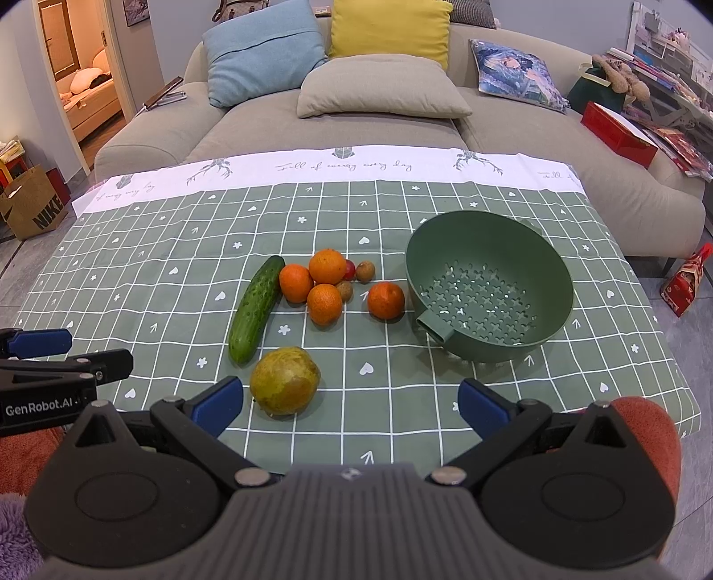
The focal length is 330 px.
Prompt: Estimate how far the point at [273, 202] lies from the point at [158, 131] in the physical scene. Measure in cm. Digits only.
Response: 55.3

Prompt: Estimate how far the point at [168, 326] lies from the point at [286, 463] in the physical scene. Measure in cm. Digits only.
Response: 24.1

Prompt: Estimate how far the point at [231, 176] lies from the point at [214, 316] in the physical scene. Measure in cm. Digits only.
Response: 36.8

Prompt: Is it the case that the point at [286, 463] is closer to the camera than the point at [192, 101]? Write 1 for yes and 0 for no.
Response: 1

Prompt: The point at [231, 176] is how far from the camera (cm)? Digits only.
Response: 62.9

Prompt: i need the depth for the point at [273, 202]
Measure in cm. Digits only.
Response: 55.2

